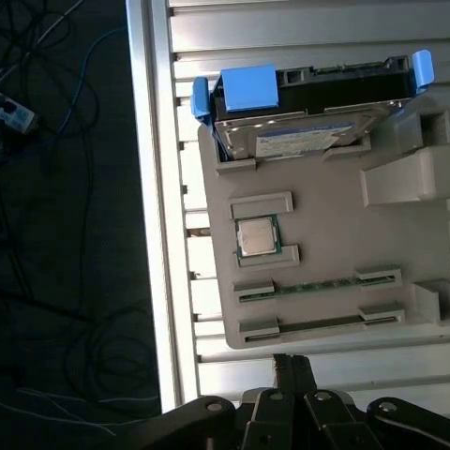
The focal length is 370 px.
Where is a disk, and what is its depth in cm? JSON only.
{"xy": [304, 131], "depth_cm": 22.2}
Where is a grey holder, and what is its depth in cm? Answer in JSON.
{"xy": [342, 244], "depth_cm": 33.6}
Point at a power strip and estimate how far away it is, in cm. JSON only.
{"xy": [1, 105], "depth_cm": 106.4}
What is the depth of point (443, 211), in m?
0.339
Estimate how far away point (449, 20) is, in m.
0.333
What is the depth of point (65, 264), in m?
1.125
